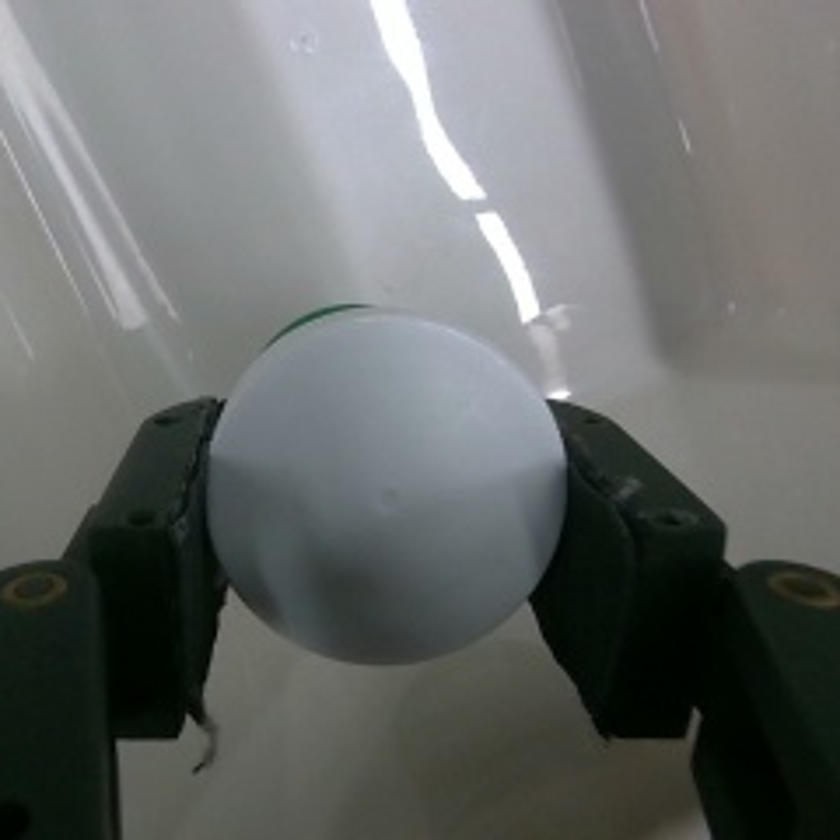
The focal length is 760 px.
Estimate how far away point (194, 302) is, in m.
0.185
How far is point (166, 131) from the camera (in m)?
0.177
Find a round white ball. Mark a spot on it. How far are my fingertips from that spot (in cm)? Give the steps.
Where the fingertips would meet: at (370, 463), depth ~ 11.2 cm
Round white ball: at (386, 449), depth ~ 8.1 cm
Ahead = object depth - fingertip depth = 8.1 - 11.2 = -3.1 cm
Right of the fingertips ~ -0.1 cm
Down from the fingertips ~ -0.3 cm
Straight-line distance = sqrt(ahead**2 + right**2 + down**2) = sqrt((-3.1)**2 + (-0.1)**2 + (-0.3)**2) = 3.1 cm
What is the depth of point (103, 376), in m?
0.187
